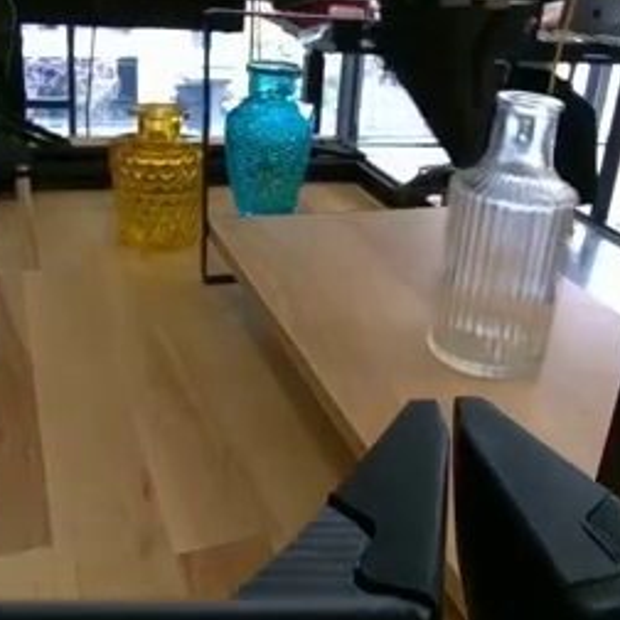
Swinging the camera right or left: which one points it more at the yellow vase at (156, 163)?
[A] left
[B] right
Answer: A
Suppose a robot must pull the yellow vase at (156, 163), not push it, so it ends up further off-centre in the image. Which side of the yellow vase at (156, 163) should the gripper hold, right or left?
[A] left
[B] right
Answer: A
